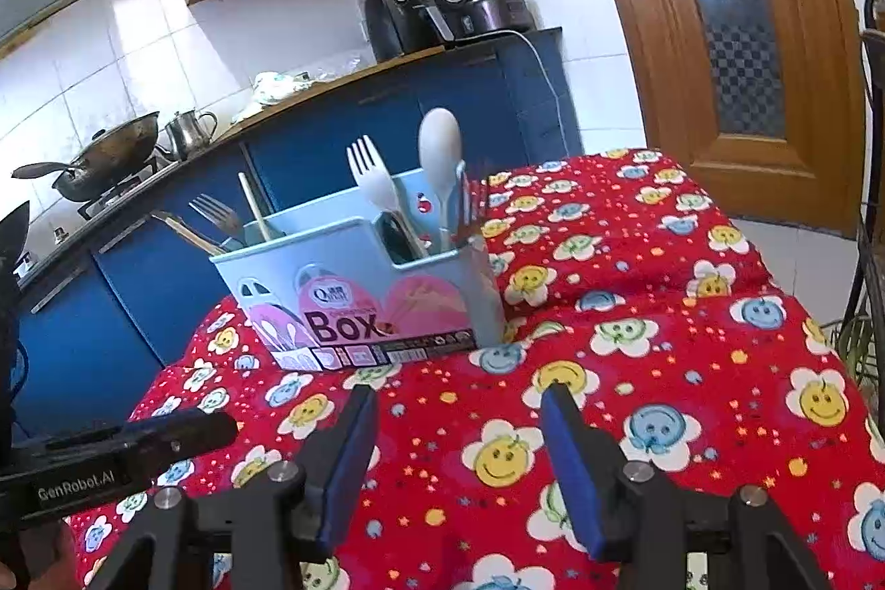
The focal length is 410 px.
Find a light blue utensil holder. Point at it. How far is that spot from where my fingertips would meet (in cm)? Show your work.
Where the fingertips would meet: at (461, 402), depth ~ 12.9 cm
Light blue utensil holder: at (324, 293), depth ~ 25.2 cm
Forward = object depth - fingertip depth = 25.2 - 12.9 = 12.3 cm
Right of the fingertips ~ -8.6 cm
Down from the fingertips ~ -3.4 cm
Total distance = sqrt(forward**2 + right**2 + down**2) = sqrt(12.3**2 + (-8.6)**2 + (-3.4)**2) = 15.4 cm
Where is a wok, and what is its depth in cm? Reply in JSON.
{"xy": [120, 152], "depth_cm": 64.0}
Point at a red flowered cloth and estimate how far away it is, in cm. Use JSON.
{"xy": [636, 297], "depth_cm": 27.4}
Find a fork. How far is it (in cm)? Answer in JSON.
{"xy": [376, 185], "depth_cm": 27.0}
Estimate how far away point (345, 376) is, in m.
0.277
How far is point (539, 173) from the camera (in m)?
0.496
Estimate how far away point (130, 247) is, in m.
0.591
